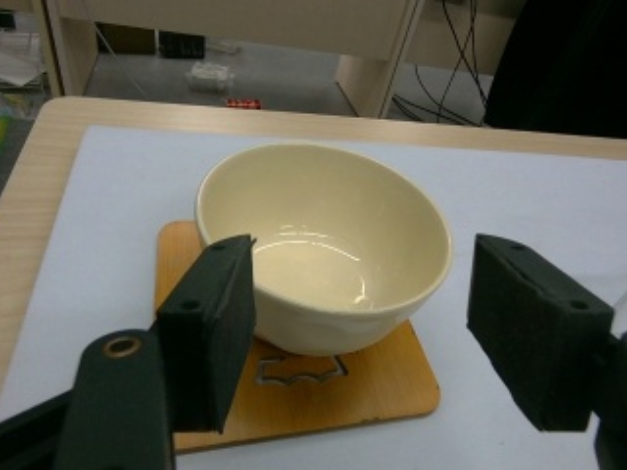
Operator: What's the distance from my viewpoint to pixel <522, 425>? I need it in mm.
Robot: roughly 213 mm
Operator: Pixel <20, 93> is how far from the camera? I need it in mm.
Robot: roughly 1520 mm
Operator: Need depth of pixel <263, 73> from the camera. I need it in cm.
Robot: roughly 216.5 cm
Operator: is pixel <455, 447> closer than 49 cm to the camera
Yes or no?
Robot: yes
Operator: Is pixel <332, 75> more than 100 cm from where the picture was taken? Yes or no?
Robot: yes
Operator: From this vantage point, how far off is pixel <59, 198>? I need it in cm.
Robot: roughly 30.0 cm
